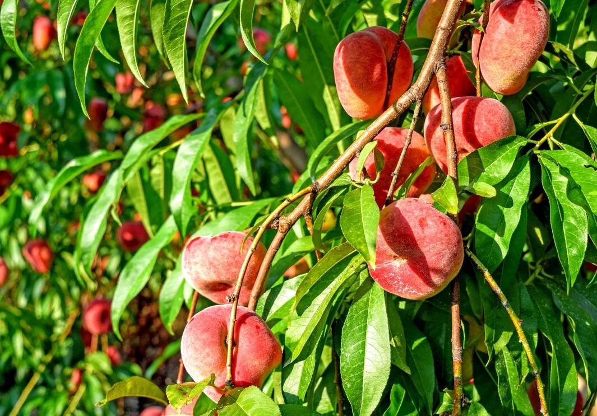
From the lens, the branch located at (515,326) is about 0.674 meters away.
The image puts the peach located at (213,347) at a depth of 0.704 meters.
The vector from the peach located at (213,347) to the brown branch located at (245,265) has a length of 0.065 meters.
